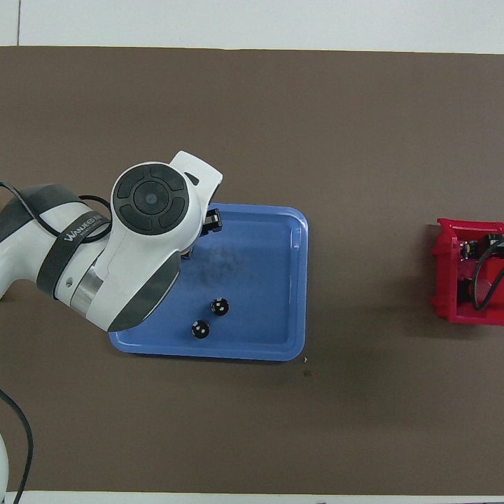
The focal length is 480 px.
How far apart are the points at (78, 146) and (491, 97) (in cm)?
76.6
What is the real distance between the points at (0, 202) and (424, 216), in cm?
76.5
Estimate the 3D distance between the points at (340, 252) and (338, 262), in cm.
1.8
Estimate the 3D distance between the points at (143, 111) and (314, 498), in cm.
74.6
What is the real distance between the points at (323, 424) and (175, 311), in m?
0.319
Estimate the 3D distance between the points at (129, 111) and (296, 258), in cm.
40.8
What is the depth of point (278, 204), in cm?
86.1
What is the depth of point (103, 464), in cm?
81.6
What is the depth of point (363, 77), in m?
0.892
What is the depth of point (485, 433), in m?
0.816
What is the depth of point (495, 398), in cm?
82.7
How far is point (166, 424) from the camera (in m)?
0.820
